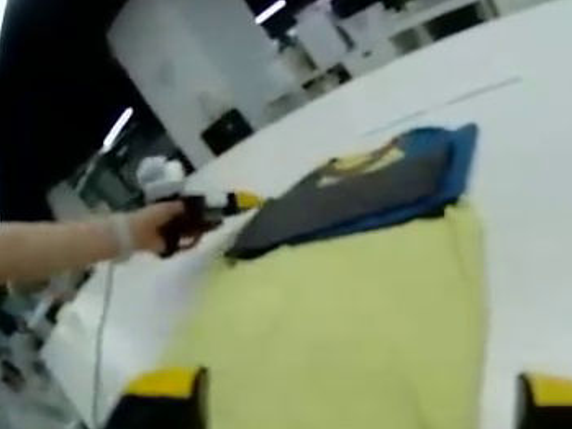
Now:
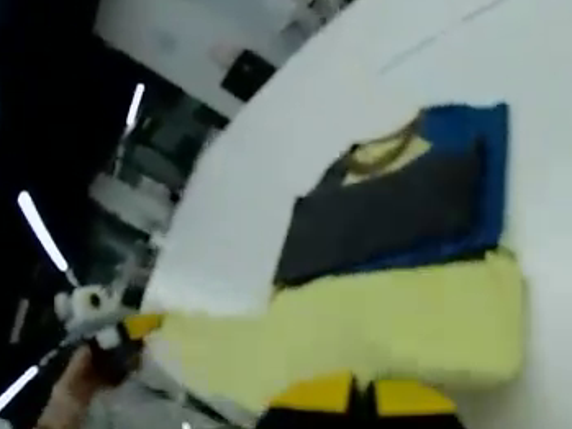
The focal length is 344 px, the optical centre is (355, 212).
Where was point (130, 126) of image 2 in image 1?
[106, 148]
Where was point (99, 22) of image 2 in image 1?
[113, 30]
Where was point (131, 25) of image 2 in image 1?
[141, 45]
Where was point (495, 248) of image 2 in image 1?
moved
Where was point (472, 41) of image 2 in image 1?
[459, 117]
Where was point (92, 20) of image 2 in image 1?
[108, 26]
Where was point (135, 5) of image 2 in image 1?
[151, 27]
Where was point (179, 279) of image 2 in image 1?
[102, 300]
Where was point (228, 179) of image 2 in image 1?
hidden
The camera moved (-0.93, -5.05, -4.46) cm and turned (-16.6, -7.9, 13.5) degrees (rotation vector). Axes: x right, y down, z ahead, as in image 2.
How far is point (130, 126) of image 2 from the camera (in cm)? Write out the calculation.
Match in image 1: (106, 148)
Lens distortion: too large to triangulate
Estimated depth ≈ 471.6 cm
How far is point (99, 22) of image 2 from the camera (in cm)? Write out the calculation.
Match in image 1: (113, 30)
Lens distortion: too large to triangulate
Estimated depth ≈ 226.4 cm
